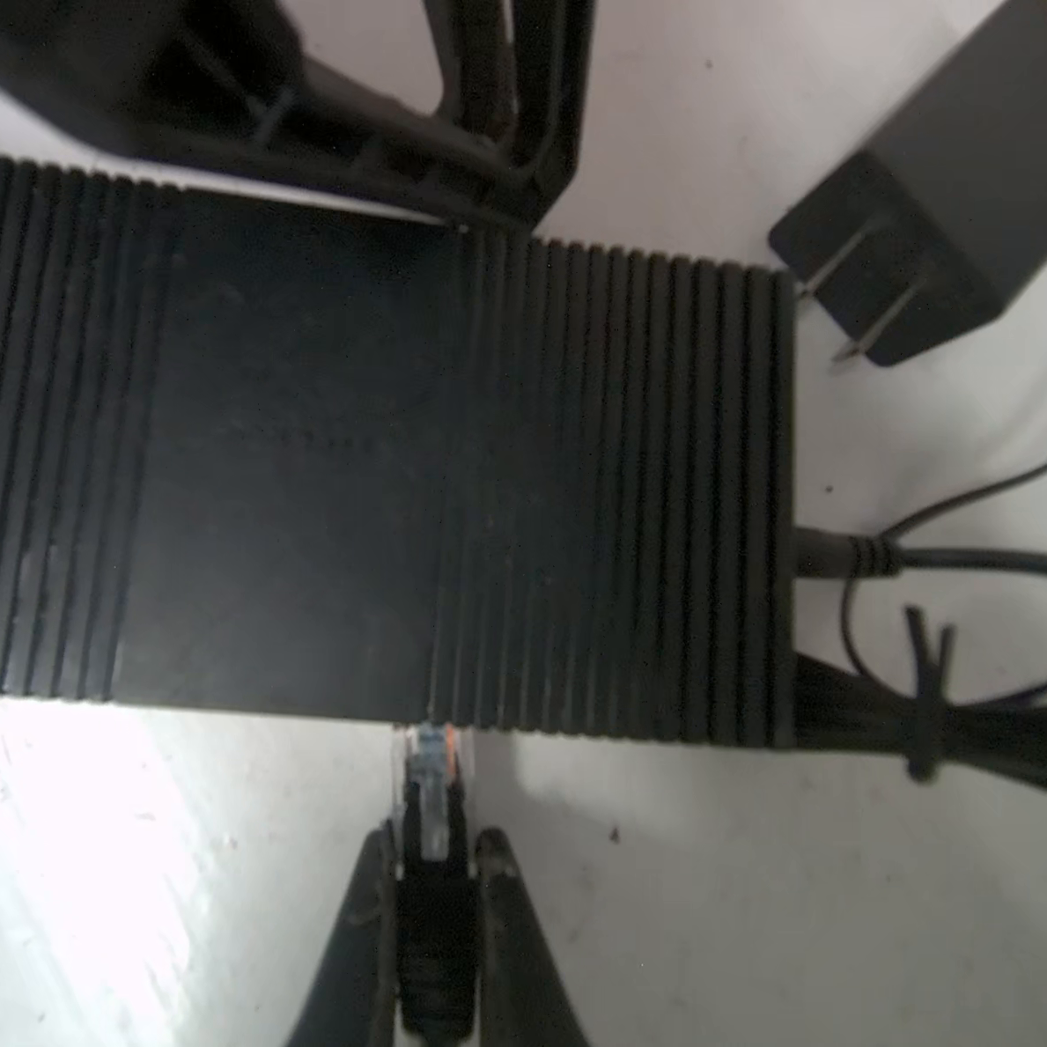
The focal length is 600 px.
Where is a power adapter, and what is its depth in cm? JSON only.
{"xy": [923, 236], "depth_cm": 9.5}
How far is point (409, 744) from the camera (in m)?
0.091
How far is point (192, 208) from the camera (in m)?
0.082
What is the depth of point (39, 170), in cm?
8.1
